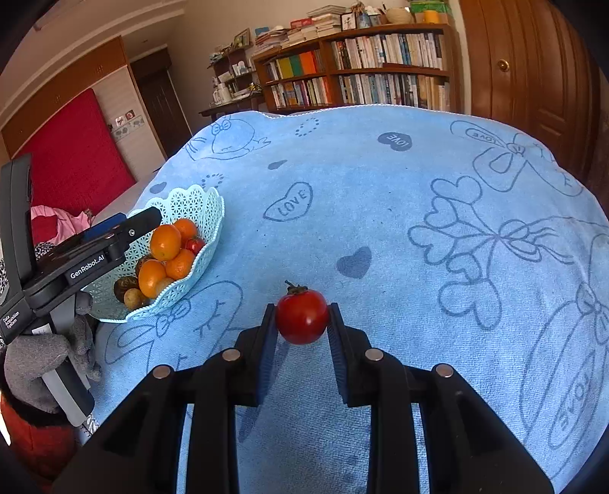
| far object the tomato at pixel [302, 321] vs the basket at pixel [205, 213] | the basket |
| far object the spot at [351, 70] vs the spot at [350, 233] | the spot at [351, 70] |
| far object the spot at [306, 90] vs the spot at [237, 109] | the spot at [237, 109] |
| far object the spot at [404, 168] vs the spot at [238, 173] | the spot at [238, 173] |
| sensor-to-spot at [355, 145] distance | 37.2 centimeters |
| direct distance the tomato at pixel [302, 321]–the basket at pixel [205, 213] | 24.1 centimeters |
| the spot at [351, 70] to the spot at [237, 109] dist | 112.4 centimeters |
